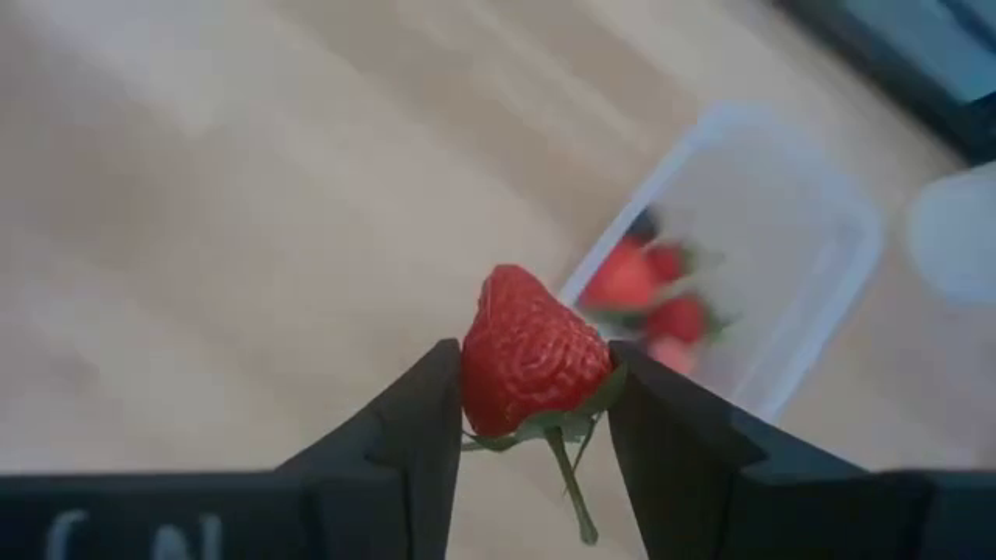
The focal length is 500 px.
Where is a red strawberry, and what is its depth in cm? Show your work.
Pixel: (620, 287)
Endpoints: (601, 267), (650, 303)
Apparent span = sqrt((650 - 601)**2 + (303 - 267)**2) = 61 px
Physical span ~ 4.0 cm
Distance from the camera = focal length * physical span / apparent span = 500 * 4.0 / 61 = 32.8 cm
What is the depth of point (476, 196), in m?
0.333
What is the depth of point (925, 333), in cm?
37.0
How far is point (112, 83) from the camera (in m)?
0.309
